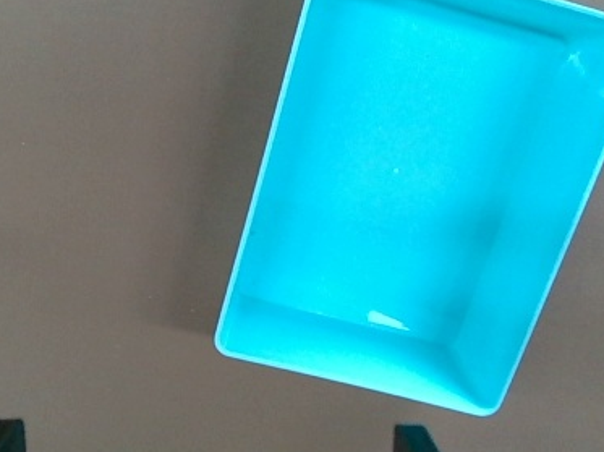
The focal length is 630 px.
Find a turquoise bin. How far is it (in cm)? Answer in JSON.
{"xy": [452, 102], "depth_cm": 53.8}
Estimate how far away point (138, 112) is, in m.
0.545
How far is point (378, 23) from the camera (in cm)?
52.1
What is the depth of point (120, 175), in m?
0.561
